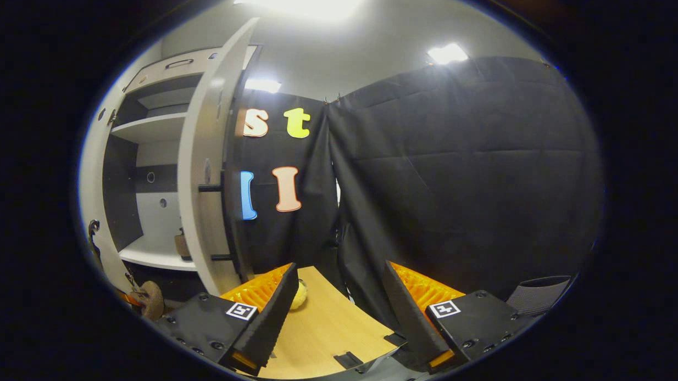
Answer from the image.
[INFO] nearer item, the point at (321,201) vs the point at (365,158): The point at (365,158)
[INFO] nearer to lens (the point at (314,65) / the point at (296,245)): The point at (296,245)
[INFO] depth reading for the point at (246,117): 37.1 in
